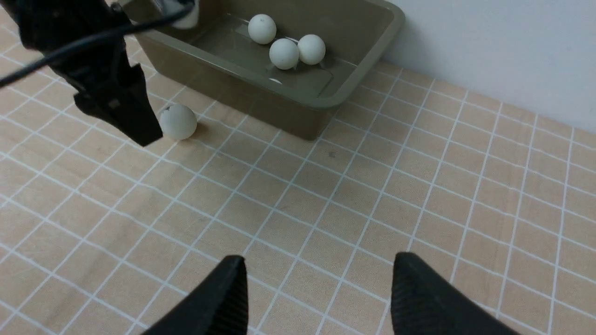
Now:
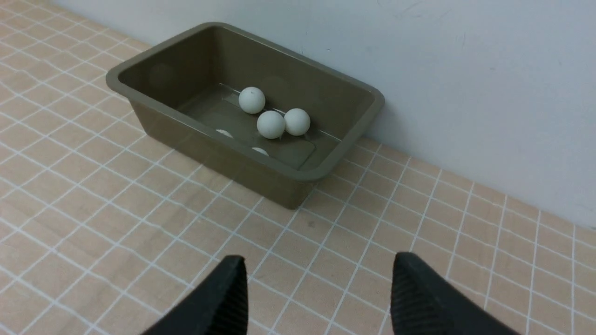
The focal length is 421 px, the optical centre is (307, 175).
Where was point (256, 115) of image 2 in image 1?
[267, 45]
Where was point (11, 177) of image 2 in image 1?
[28, 123]
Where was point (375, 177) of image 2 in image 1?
[396, 103]
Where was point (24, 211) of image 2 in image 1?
[44, 155]
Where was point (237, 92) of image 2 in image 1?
[246, 21]
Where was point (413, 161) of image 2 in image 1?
[437, 84]
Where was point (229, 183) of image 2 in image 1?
[245, 118]
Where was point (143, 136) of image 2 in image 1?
[154, 74]
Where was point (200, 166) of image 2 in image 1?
[214, 102]
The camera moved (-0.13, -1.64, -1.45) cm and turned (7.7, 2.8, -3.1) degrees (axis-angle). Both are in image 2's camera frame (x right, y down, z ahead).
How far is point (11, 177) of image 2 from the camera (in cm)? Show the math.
Match in image 1: (28, 123)
Lens distortion: small
Corrected for the turn = (28, 123) rotated by (-7.7, -2.8, 3.1) degrees = (2, 163)
Disparity in y = 163 - 177 = -14 px
Pixels from centre = 163 - 175 = -12 px
Depth = (focal length · move down - pixels from centre · move ahead) / disparity = (421 · (-1.64) - (-12) · (-1.45)) / (-14) = (-690.44 - 17.4) / (-14) = -707.84 / (-14) = 50.6 cm
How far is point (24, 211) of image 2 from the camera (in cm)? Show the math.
Match in image 1: (44, 155)
Lens distortion: small
Corrected for the turn = (44, 155) rotated by (-7.7, -2.8, 3.1) degrees = (14, 197)
Disparity in y = 197 - 211 = -14 px
Pixels from centre = 197 - 175 = 22 px
Depth = (focal length · move down - pixels from centre · move ahead) / disparity = (421 · (-1.64) - 22 · (-1.45)) / (-14) = (-690.44 - (-31.9)) / (-14) = -658.54 / (-14) = 47.0 cm
